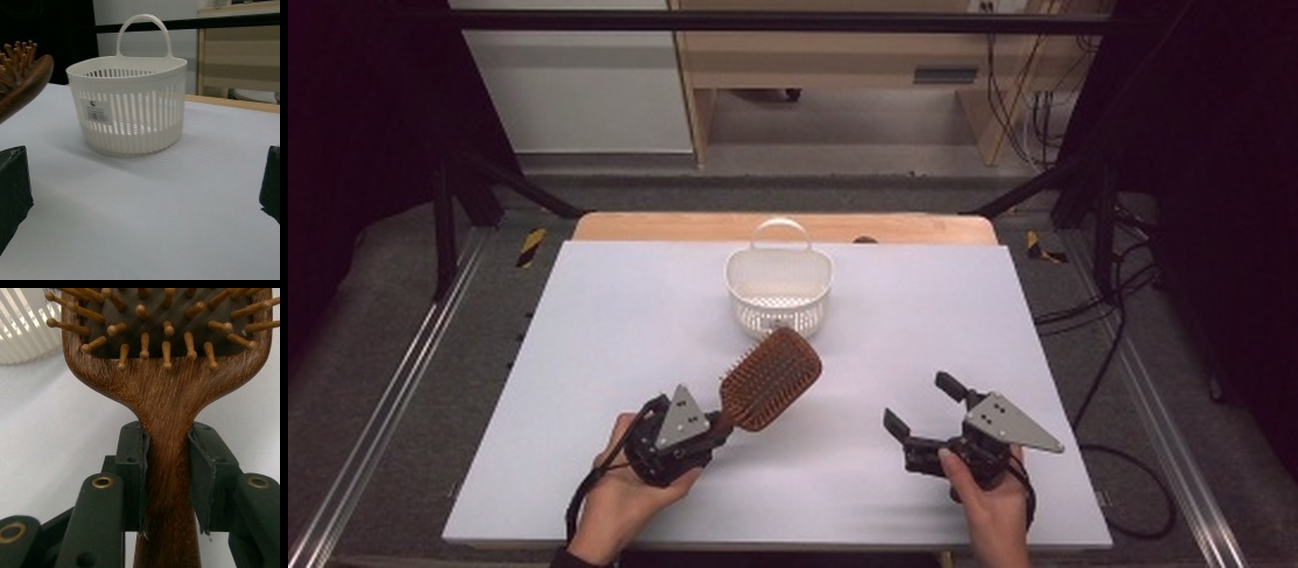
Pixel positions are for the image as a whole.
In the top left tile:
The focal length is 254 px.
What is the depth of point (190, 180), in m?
0.264
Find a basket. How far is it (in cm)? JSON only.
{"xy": [128, 105], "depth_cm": 28.2}
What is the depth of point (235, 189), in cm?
24.4
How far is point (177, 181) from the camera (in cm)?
26.4
